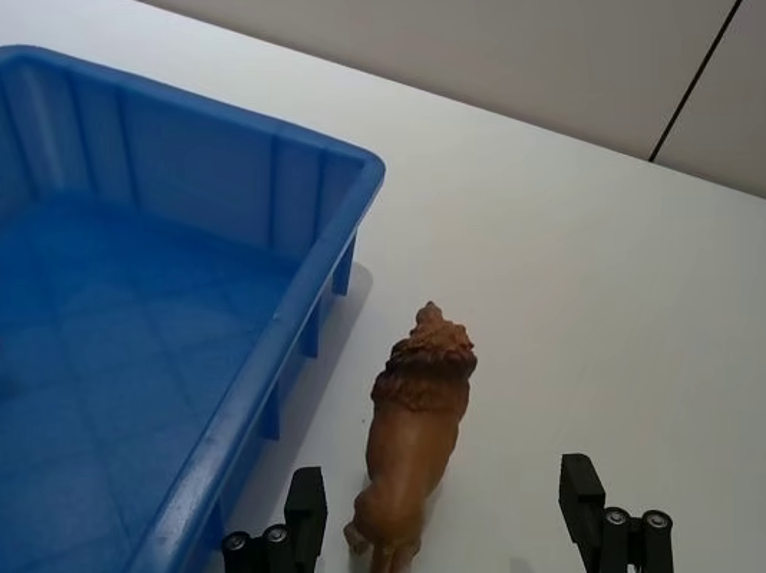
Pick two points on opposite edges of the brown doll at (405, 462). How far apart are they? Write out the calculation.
Physical span: about 2.6 cm
Opposite edges: (366, 450), (442, 473)
Span in pixels = sqrt((442 - 366)^2 + (473 - 450)^2) = 79 px
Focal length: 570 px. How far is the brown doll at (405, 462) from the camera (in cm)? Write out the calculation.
Distance = focal length * physical span / span in pixels = 570 * 2.6 / 79 = 18.8 cm
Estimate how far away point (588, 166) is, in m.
0.470
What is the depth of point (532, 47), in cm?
46.9
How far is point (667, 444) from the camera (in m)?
0.281
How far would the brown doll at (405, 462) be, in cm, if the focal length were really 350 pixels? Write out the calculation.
Distance = focal length * physical span / span in pixels = 350 * 2.6 / 79 = 11.5 cm
